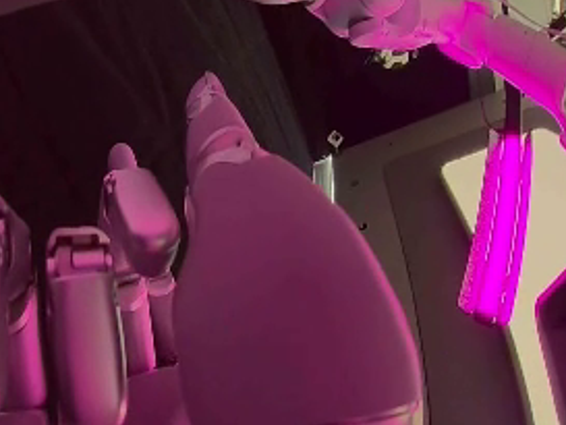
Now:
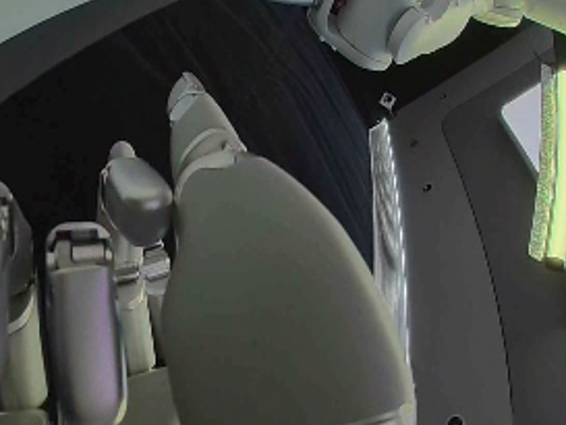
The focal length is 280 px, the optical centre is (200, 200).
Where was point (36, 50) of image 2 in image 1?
out of view
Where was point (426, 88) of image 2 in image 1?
[374, 134]
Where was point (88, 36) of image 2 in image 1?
out of view
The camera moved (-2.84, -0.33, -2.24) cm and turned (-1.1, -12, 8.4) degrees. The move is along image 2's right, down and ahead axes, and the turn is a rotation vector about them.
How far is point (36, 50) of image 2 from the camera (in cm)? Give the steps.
In image 1: out of view, so can't triangulate
Depth by eye ≈ 27.1 cm
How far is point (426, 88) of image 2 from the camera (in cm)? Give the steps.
In image 1: (374, 134)
Lens distortion: too large to triangulate
Depth by eye ≈ 213.9 cm
